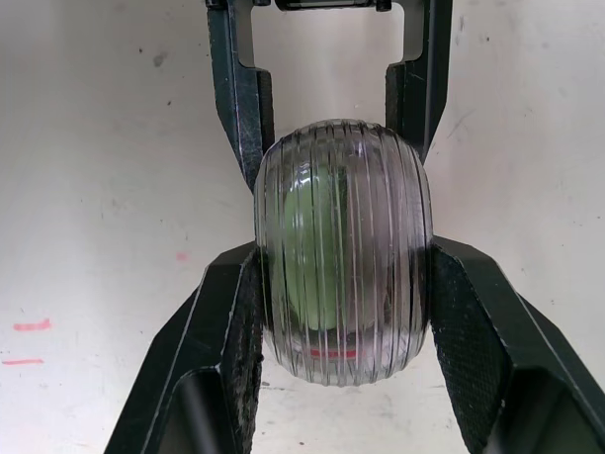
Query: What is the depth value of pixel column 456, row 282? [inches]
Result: Approx. 3.0 in.
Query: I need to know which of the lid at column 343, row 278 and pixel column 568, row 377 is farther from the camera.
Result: The lid at column 343, row 278.
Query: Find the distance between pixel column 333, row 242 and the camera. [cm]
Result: Approx. 8.3 cm.
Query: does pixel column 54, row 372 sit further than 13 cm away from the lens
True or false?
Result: True.
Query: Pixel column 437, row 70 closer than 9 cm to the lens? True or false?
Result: False.
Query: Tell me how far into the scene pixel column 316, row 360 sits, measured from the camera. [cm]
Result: Approx. 9.0 cm.
